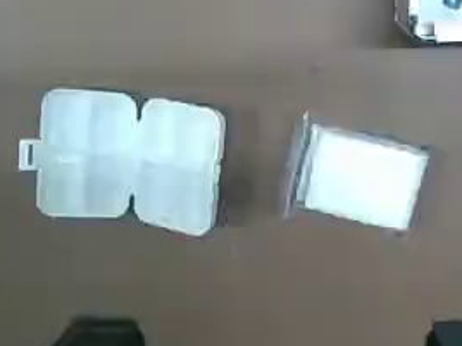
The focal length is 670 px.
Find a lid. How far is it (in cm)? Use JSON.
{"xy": [100, 159], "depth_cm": 56.6}
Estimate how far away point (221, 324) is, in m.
0.607
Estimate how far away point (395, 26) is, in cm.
56.1
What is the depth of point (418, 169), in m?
0.564
